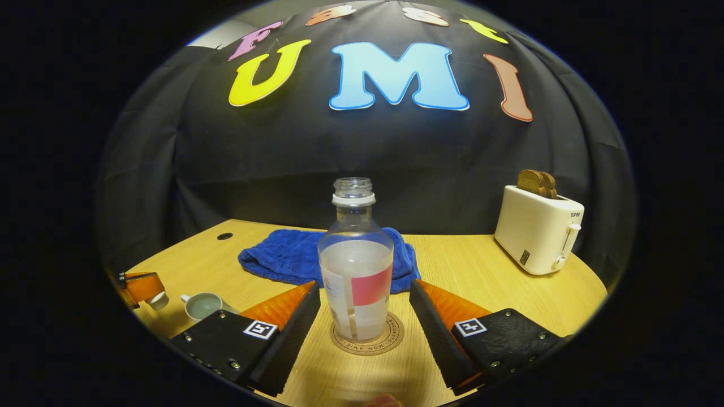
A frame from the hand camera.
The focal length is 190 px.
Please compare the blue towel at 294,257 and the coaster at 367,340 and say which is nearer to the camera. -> the coaster
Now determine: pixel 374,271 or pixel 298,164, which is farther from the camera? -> That's pixel 298,164.
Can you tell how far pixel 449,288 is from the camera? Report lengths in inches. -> The depth is 9.6 inches.
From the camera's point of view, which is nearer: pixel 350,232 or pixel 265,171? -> Pixel 350,232 is the nearer one.
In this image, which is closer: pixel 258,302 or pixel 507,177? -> That would be pixel 258,302.
